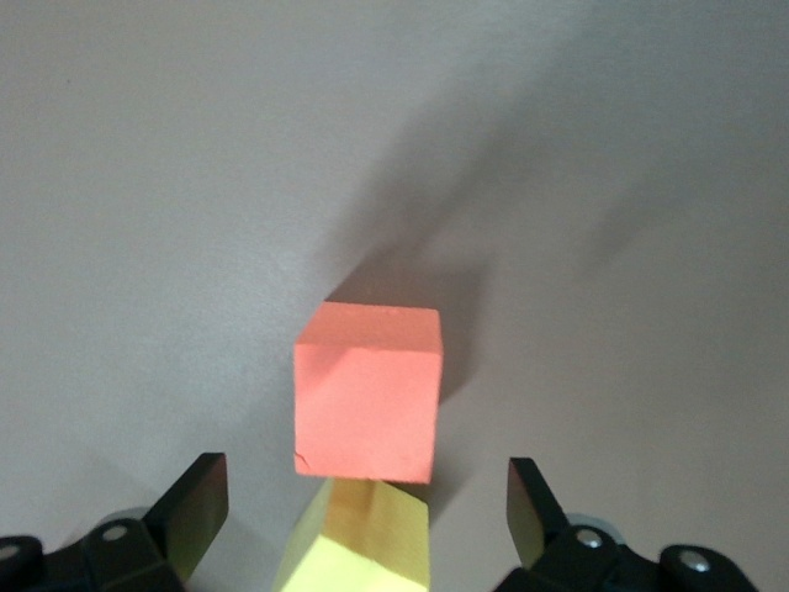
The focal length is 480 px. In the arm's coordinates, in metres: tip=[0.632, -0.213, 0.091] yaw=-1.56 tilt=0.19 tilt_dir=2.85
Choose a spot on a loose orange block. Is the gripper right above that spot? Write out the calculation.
Loose orange block: pixel (369, 392)
Where the gripper would land: (378, 427)
Error right in the image ≈ -0.003 m
Error up in the image ≈ 0.016 m
Image right, in the arm's axes = (cos(yaw), sin(yaw)) = (cos(-1.56), sin(-1.56)) = (0.011, -1.000)
Image up, in the arm's axes = (-sin(yaw), cos(yaw)) = (1.000, 0.011)
Move = error right * image right + error up * image up = -0.003 * (0.011, -1.000) + 0.016 * (1.000, 0.011) = (0.016, 0.003) m
Goal = tip + move = (0.632, -0.213) + (0.016, 0.003) = (0.648, -0.210) m
Length of the move = sqrt(0.016^2 + 0.003^2) = 0.016 m
Lined up (within 0.02 m)? 0.016 < 0.02, so yes
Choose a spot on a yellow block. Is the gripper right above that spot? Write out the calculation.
Yellow block: pixel (361, 543)
Where the gripper would land: (378, 427)
Error right in the image ≈ -0.011 m
Error up in the image ≈ -0.069 m
Image right, in the arm's axes = (cos(yaw), sin(yaw)) = (cos(-1.56), sin(-1.56)) = (0.011, -1.000)
Image up, in the arm's axes = (-sin(yaw), cos(yaw)) = (1.000, 0.011)
Move = error right * image right + error up * image up = -0.011 * (0.011, -1.000) + (-0.069) * (1.000, 0.011) = (-0.069, 0.010) m
Goal = tip + move = (0.632, -0.213) + (-0.069, 0.010) = (0.563, -0.203) m
Length of the move = sqrt((-0.069)^2 + 0.010^2) = 0.070 m
Lined up (within 0.02 m)? 0.070 >= 0.02, so no
